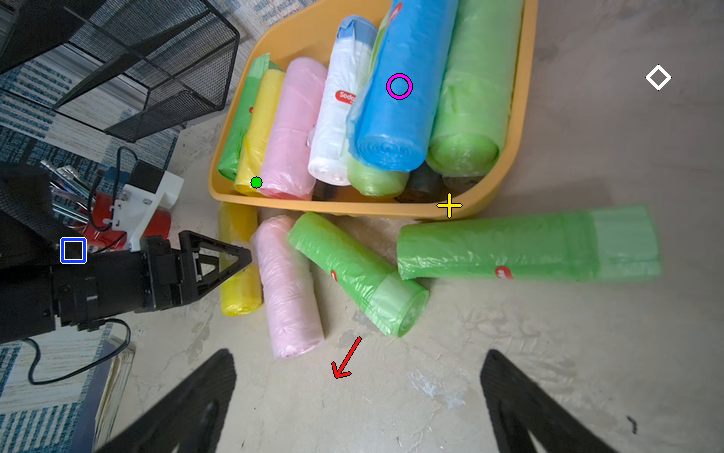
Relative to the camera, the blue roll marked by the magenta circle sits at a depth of 15 cm.
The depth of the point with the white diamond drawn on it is 18 cm.
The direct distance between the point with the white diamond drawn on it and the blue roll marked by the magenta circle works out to 20 cm.
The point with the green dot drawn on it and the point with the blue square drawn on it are 15 cm apart.
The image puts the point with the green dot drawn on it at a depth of 26 cm.
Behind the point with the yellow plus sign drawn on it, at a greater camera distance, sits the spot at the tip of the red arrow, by 9 cm.
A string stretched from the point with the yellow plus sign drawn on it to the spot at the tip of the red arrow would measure 19 cm.
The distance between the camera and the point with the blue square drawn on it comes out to 21 cm.
